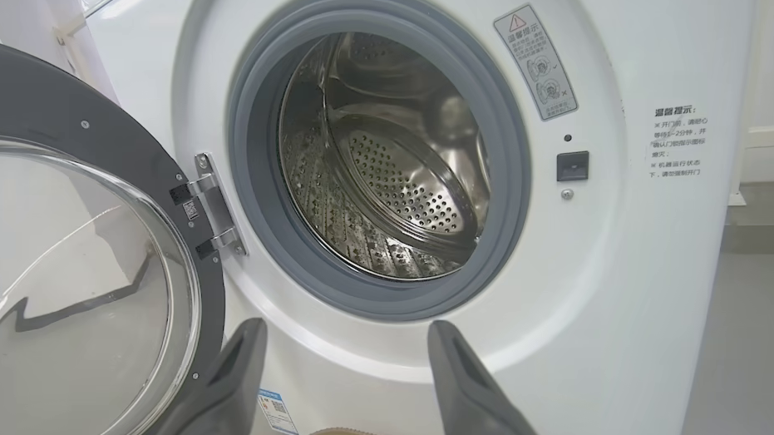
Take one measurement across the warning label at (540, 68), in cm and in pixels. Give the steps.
Physical size ≈ 7.8 cm
Edge pixels: (512, 13), (563, 114)
Apparent size = √((563 - 512)² + (114 - 13)²) = 113 px
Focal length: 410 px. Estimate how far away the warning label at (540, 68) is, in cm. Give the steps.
Distance from the camera = focal length · physical size / apparent size = 410 · 7.8 / 113 = 28.3 cm
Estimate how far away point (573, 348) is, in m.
0.353
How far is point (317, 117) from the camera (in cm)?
67.6
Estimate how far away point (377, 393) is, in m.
0.522
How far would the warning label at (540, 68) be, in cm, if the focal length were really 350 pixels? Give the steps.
Distance from the camera = focal length · physical size / apparent size = 350 · 7.8 / 113 = 24.2 cm
